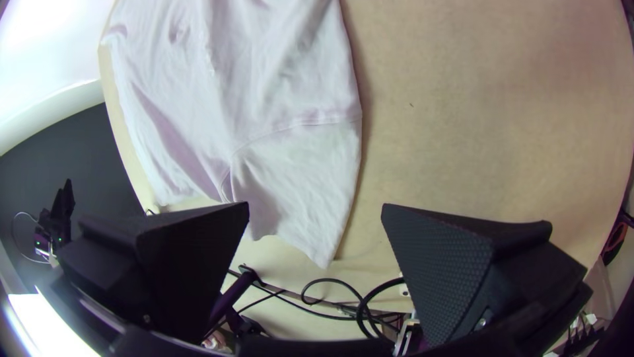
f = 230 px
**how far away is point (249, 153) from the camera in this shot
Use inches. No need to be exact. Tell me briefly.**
Roughly 10 inches from the viewpoint.

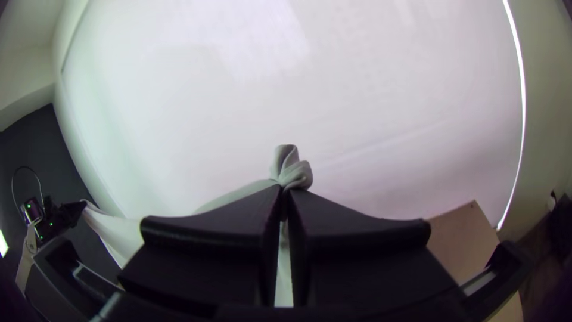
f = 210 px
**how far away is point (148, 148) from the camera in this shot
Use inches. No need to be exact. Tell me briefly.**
Roughly 23 inches from the viewpoint.

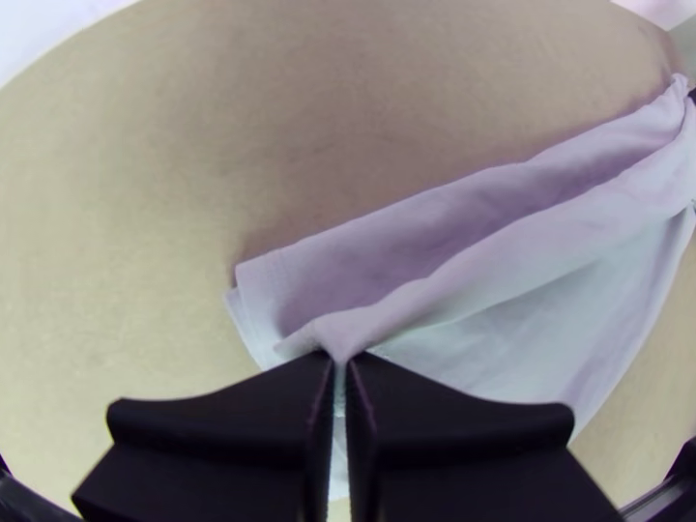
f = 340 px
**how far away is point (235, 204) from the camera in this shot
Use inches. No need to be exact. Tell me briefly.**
Roughly 5 inches from the viewpoint.

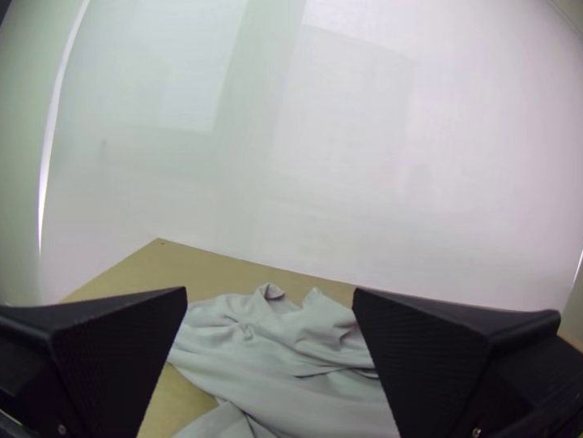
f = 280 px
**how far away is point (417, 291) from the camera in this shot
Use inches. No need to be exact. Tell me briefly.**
Roughly 24 inches from the viewpoint.

